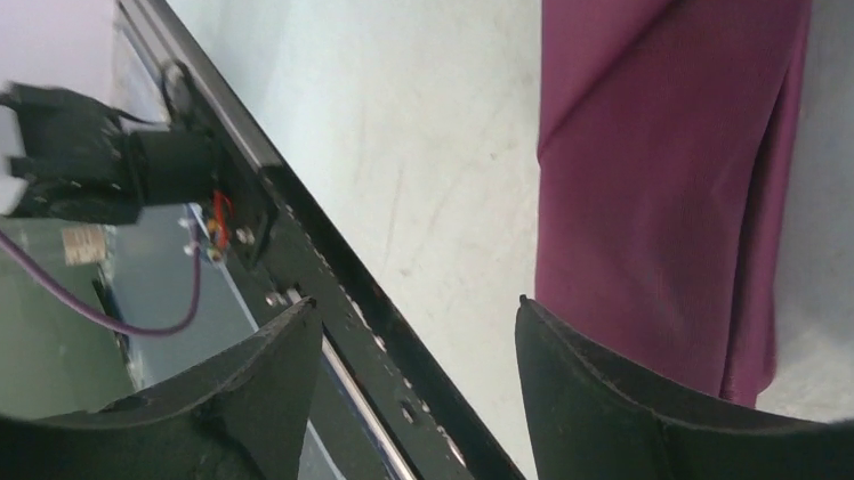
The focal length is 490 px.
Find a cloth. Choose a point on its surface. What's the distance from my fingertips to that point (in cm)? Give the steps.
Where the fingertips would meet: at (417, 306), depth: about 14.9 cm
Cloth: at (676, 49), depth: about 16.4 cm
Forward = object depth - fingertip depth = 16.4 - 14.9 = 1.5 cm
Right of the fingertips: about 8.6 cm
Down from the fingertips: about -8.4 cm
Distance = sqrt(forward^2 + right^2 + down^2) = sqrt(1.5^2 + 8.6^2 + (-8.4)^2) = 12.1 cm
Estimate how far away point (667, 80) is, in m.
0.167
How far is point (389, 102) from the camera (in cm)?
26.8
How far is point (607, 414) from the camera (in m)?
0.076
